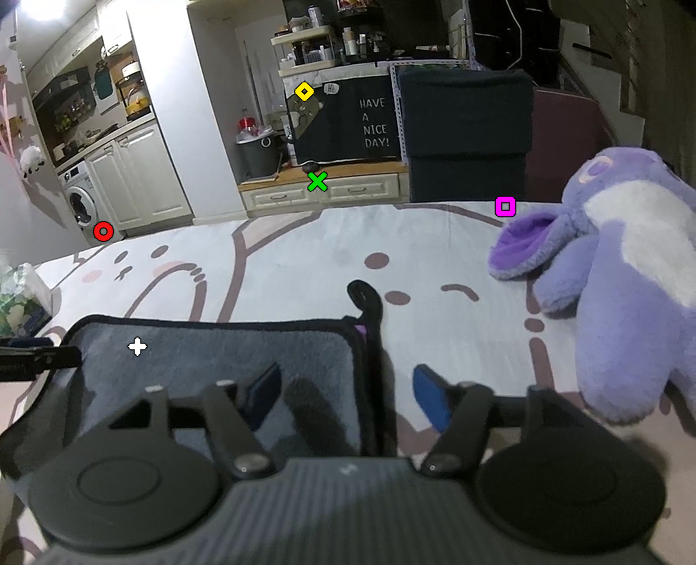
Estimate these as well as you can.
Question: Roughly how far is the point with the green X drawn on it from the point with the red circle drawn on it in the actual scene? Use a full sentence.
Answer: The distance separating the point with the green X drawn on it and the point with the red circle drawn on it is roughly 81.1 inches.

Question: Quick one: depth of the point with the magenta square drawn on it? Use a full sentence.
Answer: In camera coordinates, the point with the magenta square drawn on it has a depth of 11.4 inches.

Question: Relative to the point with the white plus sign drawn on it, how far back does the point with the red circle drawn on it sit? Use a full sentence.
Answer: Behind the point with the white plus sign drawn on it, at a greater camera distance, sits the point with the red circle drawn on it, by 80.1 inches.

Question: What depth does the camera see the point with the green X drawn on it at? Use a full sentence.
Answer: The point with the green X drawn on it appears at a camera distance of 71.3 inches.

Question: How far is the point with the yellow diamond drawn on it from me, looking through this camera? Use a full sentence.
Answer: The depth of the point with the yellow diamond drawn on it is 60.5 inches.

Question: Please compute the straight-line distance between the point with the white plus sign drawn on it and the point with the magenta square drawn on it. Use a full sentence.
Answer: The vector from the point with the white plus sign drawn on it to the point with the magenta square drawn on it has a length of 14.1 inches.

